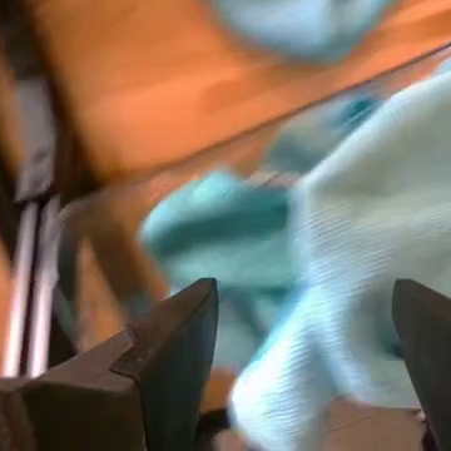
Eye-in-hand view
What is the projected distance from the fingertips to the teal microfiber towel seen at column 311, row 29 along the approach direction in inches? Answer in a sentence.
Along the gripper's pointing direction, the teal microfiber towel seen at column 311, row 29 lies ahead of the fingertips by 6.7 in.
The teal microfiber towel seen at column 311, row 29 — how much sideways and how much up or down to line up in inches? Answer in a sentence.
Depth aside, aligning with the teal microfiber towel seen at column 311, row 29 needs a move of 0.5 in to the right and 3.4 in up.
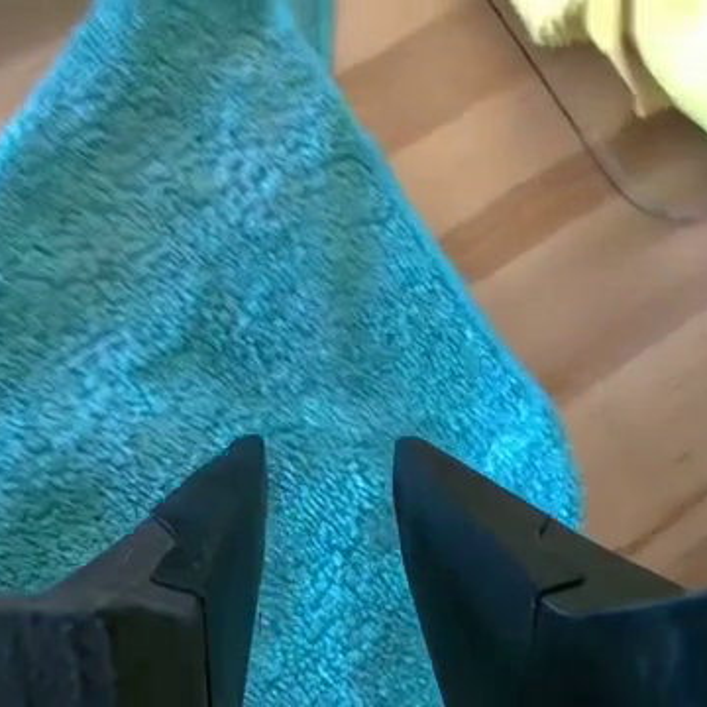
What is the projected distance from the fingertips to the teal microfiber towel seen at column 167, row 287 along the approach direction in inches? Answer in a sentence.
Along the gripper's pointing direction, the teal microfiber towel lies ahead of the fingertips by 2.2 in.
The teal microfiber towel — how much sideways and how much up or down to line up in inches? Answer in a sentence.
Depth aside, aligning with the teal microfiber towel needs a move of 1.5 in to the left and 0.7 in up.
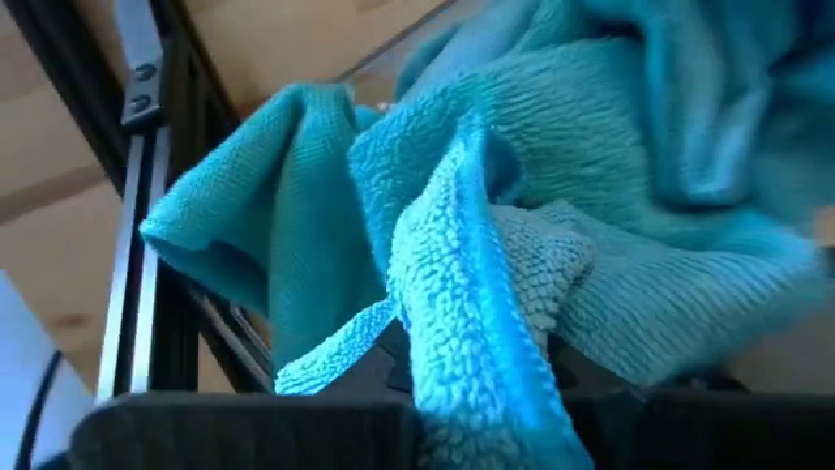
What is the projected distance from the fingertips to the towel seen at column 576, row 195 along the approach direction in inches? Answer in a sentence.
Along the gripper's pointing direction, the towel seen at column 576, row 195 lies ahead of the fingertips by 1.1 in.
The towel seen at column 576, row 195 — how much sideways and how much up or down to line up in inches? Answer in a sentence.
Depth aside, aligning with the towel seen at column 576, row 195 needs a move of 1.4 in to the right and 1.0 in up.
